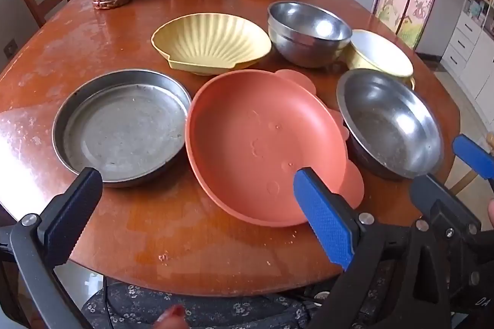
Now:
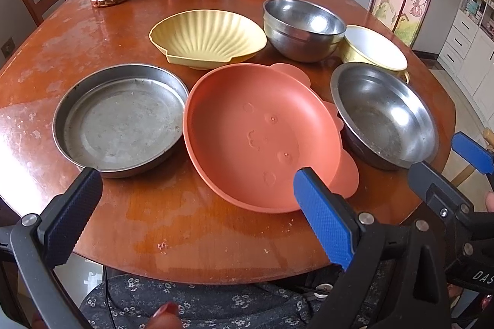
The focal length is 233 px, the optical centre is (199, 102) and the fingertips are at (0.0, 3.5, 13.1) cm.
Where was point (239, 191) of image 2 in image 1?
[241, 203]
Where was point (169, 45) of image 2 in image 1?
[172, 49]
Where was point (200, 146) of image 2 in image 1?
[202, 155]
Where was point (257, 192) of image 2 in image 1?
[260, 204]
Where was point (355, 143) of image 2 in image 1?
[361, 153]
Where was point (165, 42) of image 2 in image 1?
[167, 47]
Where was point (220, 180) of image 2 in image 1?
[222, 191]
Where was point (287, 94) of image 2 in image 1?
[292, 101]
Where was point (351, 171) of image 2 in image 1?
[356, 182]
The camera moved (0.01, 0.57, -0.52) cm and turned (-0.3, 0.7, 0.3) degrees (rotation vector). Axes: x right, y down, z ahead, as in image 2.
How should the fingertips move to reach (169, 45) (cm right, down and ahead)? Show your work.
Same point in image 1: (172, 49)
Lens distortion: small
Without the rotation = (172, 49) rotated by (0.3, -0.7, -0.3) degrees = (169, 48)
Shift in y = 48 − 45 = 3 px, too small to triangulate
Estimated depth ≈ 31.0 cm
Right of the camera ≈ -4.1 cm
Down from the camera ≈ -7.8 cm
Offset = (right, down, depth) − fingertips = (-4.1, -7.8, 31.0) − (0.0, 3.5, 13.1) = (-4.1, -11.3, 17.9) cm
Between the fingers? no
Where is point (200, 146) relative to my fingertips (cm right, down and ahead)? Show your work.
Same point in image 1: (202, 155)
Lens distortion: small
Without the rotation = (202, 155) rotated by (0.3, -0.7, -0.3) degrees = (199, 154)
Shift in y = 154 − 146 = 8 px, too small to triangulate
Estimated depth ≈ 18.3 cm
Right of the camera = (x − centre x) × depth / focal length = (200 − 199) × 18.3 / 233 = 0.1 cm
Down from the camera = (y − centre y) × depth / focal length = (146 − 102) × 18.3 / 233 = 3.5 cm
Offset = (right, down, depth) − fingertips = (0.1, 3.5, 18.3) − (0.0, 3.5, 13.1) = (0.1, 0.0, 5.2) cm
Between the fingers? no
